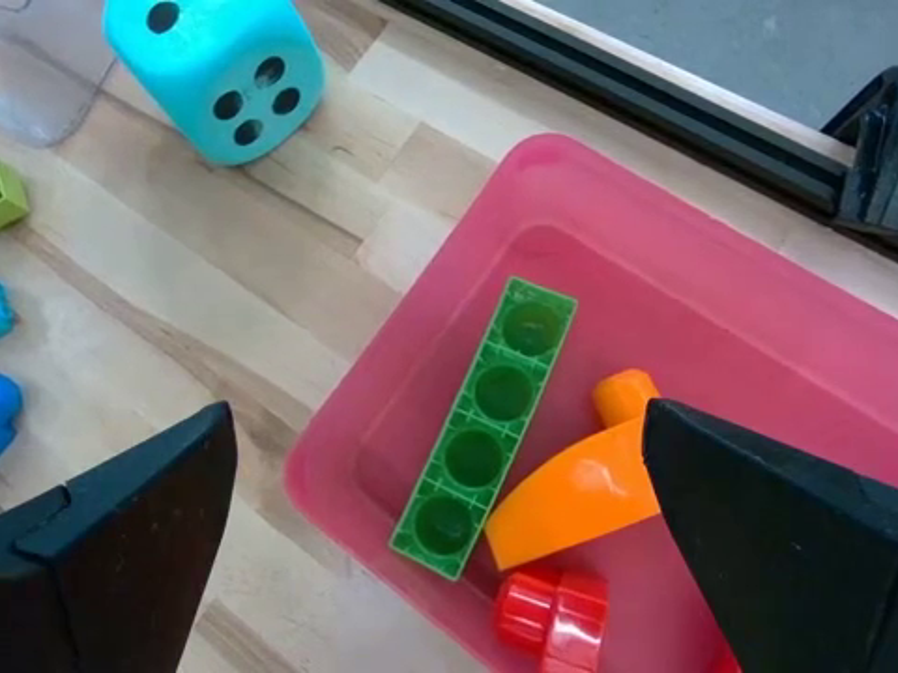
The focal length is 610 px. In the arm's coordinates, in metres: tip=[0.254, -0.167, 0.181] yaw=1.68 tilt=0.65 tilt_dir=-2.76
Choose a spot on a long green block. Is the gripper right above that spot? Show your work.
Long green block: at (485, 430)
Spot straight below the gripper: (497, 470)
Error right in the picture ≈ -0.004 m
Error up in the picture ≈ 0.017 m
Picture right, in the arm's axes = (cos(yaw), sin(yaw)) = (cos(1.68), sin(1.68)) = (-0.109, 0.994)
Picture up, in the arm's axes = (-sin(yaw), cos(yaw)) = (-0.994, -0.109)
Move = error right · picture right + error up · picture up = -0.004 · (-0.109, 0.994) + 0.017 · (-0.994, -0.109) = (-0.016, -0.006) m
Goal = tip + move = (0.254, -0.167) + (-0.016, -0.006) = (0.238, -0.173) m
Length of the move = √((-0.016)² + (-0.006)²) = 0.017 m
Lined up (within 0.02 m)? 0.017 < 0.02, so yes
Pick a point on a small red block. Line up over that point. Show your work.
Small red block: at (550, 608)
Spot straight below the gripper: (497, 470)
Error right in the picture ≈ 0.019 m
Error up in the picture ≈ -0.049 m
Picture right, in the arm's axes = (cos(yaw), sin(yaw)) = (cos(1.68), sin(1.68)) = (-0.109, 0.994)
Picture up, in the arm's axes = (-sin(yaw), cos(yaw)) = (-0.994, -0.109)
Move = error right · picture right + error up · picture up = 0.019 · (-0.109, 0.994) + (-0.049) · (-0.994, -0.109) = (0.047, 0.024) m
Goal = tip + move = (0.254, -0.167) + (0.047, 0.024) = (0.301, -0.143) m
Length of the move = √(0.047² + 0.024²) = 0.053 m
Lined up before the move (within 0.02 m)? 0.053 ≥ 0.02, so no
